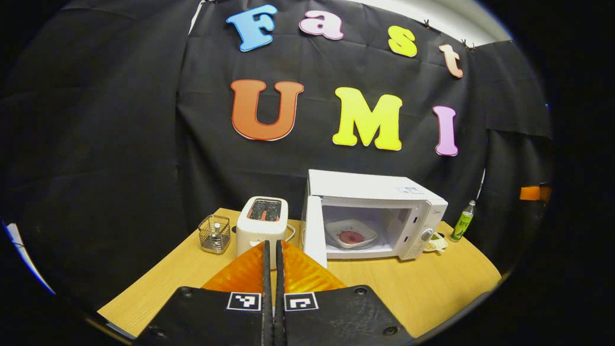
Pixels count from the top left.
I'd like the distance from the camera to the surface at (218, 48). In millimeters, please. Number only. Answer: 644
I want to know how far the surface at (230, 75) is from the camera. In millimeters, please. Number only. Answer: 697
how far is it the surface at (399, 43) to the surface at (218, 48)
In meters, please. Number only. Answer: 0.962
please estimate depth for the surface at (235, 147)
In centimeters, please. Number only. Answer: 76.3
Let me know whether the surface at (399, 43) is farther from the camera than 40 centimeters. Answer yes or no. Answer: Yes.
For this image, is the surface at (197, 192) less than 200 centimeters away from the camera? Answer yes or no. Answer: Yes.
